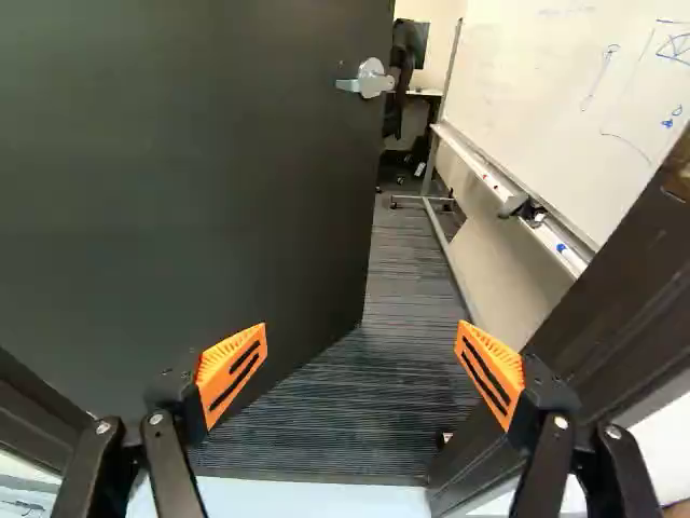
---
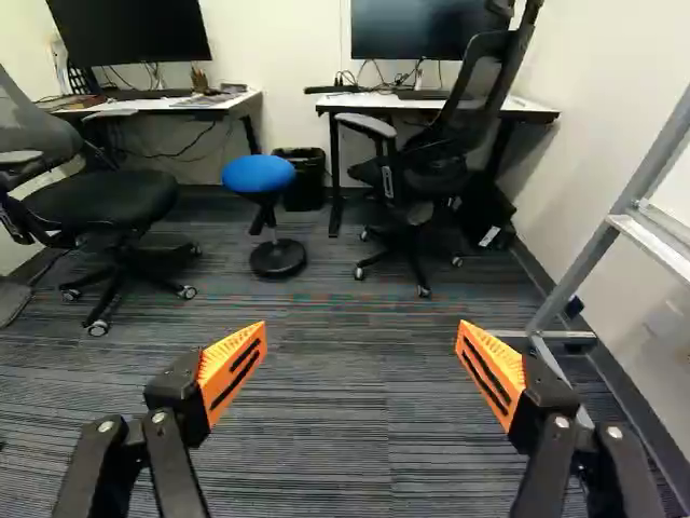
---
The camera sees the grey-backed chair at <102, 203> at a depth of 38.6 in.
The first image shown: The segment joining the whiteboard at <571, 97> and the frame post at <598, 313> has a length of 29.8 in.
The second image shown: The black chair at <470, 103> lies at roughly 34.1 in from the camera.
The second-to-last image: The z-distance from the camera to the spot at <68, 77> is 12.7 in.
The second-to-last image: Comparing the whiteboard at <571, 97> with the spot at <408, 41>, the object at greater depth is the spot at <408, 41>.
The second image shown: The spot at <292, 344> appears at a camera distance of 44.6 in.
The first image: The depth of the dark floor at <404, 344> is 48.2 in.
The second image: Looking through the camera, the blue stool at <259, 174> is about 43.3 in away.
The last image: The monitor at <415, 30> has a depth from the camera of 53.6 in.
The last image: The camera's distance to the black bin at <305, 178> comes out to 72.1 in.
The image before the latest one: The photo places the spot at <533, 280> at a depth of 39.7 in.
